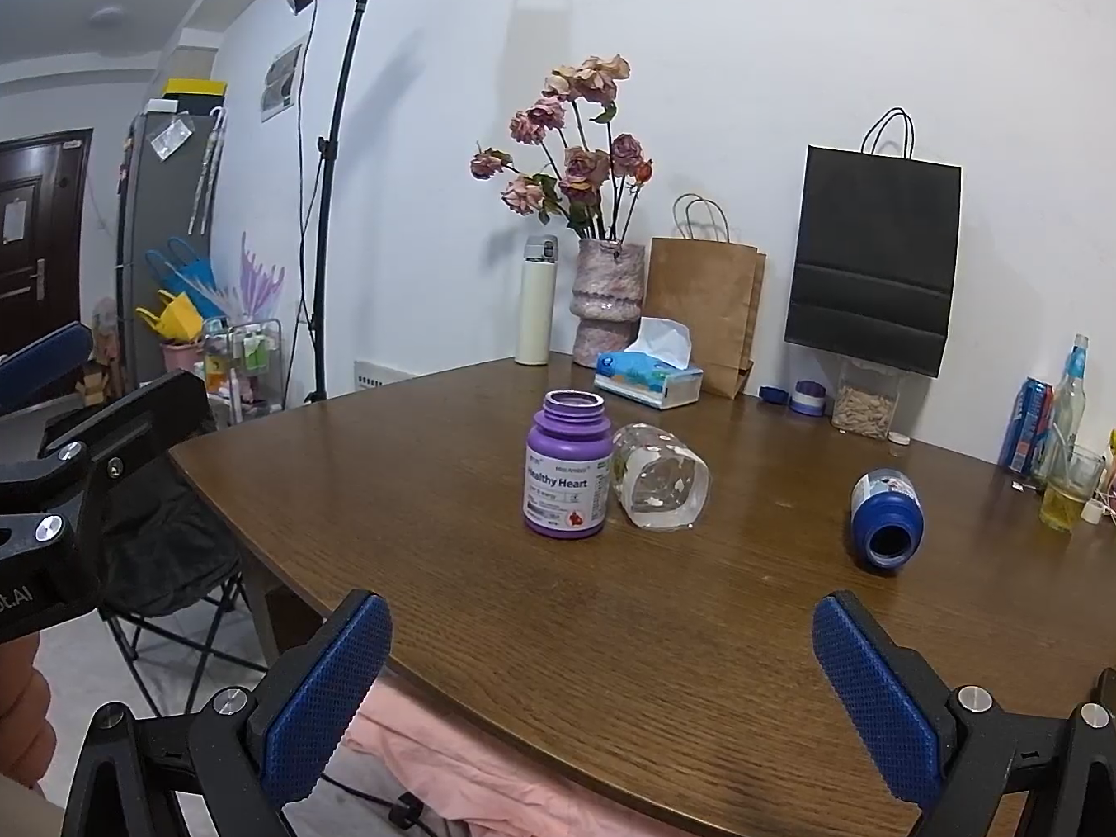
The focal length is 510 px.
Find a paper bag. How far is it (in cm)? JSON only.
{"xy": [703, 286], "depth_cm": 83.8}
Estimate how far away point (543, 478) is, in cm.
35.2
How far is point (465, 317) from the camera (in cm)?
119.0
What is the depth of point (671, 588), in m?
0.323
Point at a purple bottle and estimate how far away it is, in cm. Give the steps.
Location: (567, 476)
Edges: (526, 461), (610, 466)
Size in pixels = √((610 - 526)² + (466 - 461)²) = 84 px
Actual size ≈ 5.8 cm
Distance = focal length · actual size / size in pixels = 510 · 5.8 / 84 = 35.2 cm
